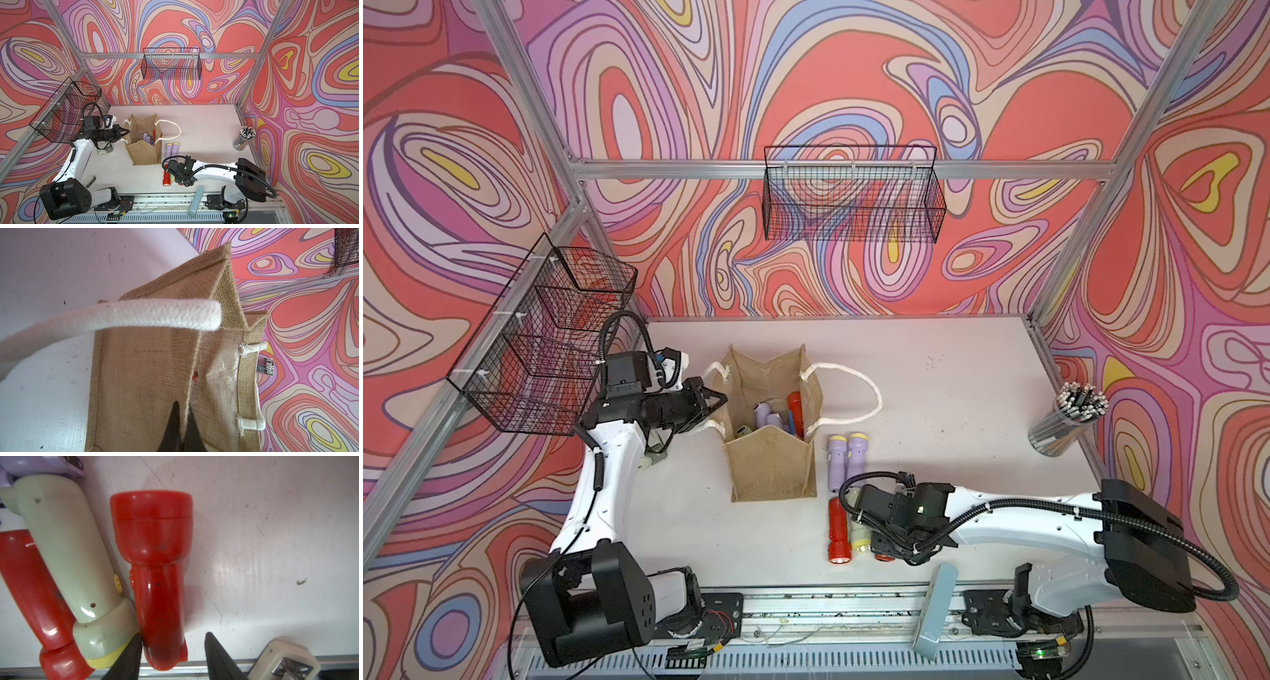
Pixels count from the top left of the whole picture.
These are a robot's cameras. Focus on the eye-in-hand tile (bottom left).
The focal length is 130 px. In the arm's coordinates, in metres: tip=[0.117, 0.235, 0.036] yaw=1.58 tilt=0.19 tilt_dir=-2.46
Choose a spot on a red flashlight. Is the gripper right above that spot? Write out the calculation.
Red flashlight: pixel (29, 582)
Spot straight below the gripper: (175, 639)
Offset right in the image ≈ -0.107 m
Offset up in the image ≈ 0.040 m
Image right, in the arm's axes = (cos(yaw), sin(yaw)) = (cos(1.58), sin(1.58)) = (-0.009, 1.000)
Image up, in the arm's axes = (-sin(yaw), cos(yaw)) = (-1.000, -0.009)
Move = offset right × image right + offset up × image up = -0.107 × (-0.009, 1.000) + 0.040 × (-1.000, -0.009) = (-0.039, -0.107) m
Target = tip + move = (0.117, 0.235) + (-0.039, -0.107) = (0.078, 0.128) m
Length of the move = √((-0.039)² + (-0.107)²) = 0.114 m
Lined up (within 0.02 m)? 0.114 ≥ 0.02, so no
